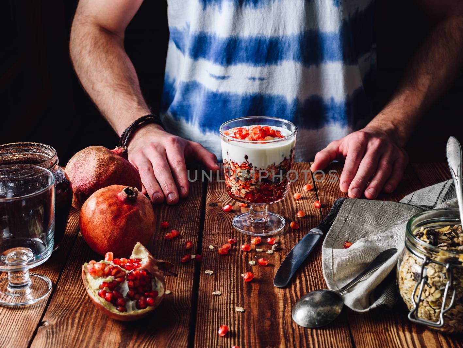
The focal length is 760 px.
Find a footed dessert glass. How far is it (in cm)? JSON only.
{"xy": [258, 169], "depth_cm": 82.4}
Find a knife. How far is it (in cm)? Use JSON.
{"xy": [305, 246], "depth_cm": 79.9}
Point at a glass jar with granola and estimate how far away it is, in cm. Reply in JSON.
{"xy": [458, 270], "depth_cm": 64.5}
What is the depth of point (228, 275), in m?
0.757
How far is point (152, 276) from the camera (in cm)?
70.7
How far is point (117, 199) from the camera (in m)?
0.770
